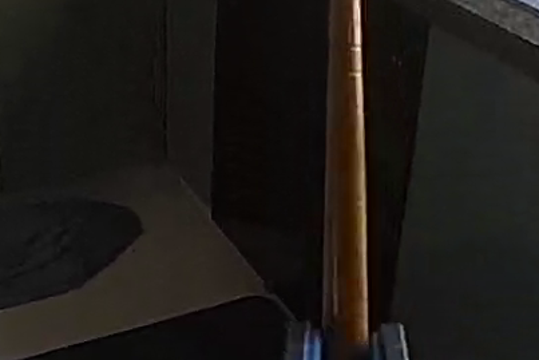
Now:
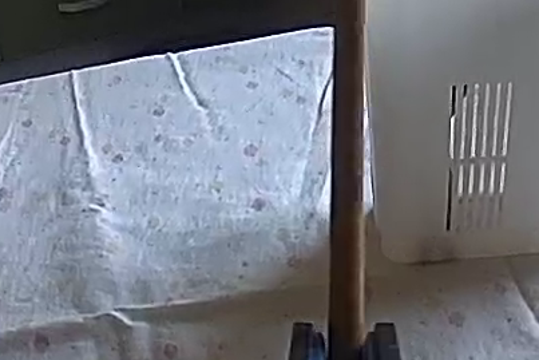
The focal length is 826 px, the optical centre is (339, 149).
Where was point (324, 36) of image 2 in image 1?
out of view
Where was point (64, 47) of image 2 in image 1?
out of view
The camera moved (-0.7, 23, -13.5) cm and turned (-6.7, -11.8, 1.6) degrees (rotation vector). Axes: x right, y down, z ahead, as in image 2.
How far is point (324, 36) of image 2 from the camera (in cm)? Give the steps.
Match in image 1: out of view, so can't triangulate
Depth ≈ 56.0 cm
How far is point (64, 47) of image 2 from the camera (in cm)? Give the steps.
Match in image 1: out of view, so can't triangulate
Depth ≈ 194.7 cm
